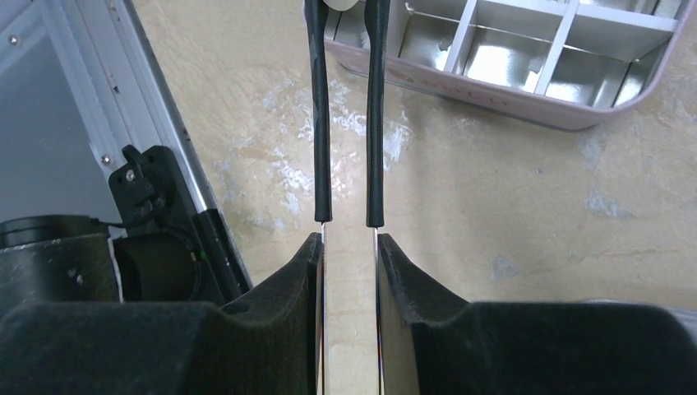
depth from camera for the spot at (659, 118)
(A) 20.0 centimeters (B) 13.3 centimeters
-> (A)
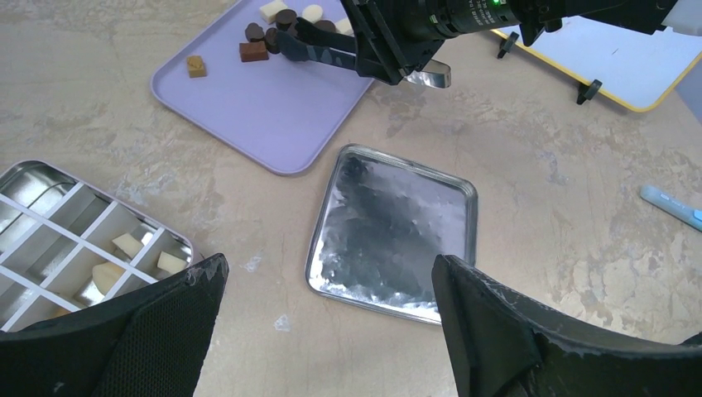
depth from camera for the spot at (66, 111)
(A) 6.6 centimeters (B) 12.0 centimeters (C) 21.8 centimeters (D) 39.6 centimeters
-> (D)
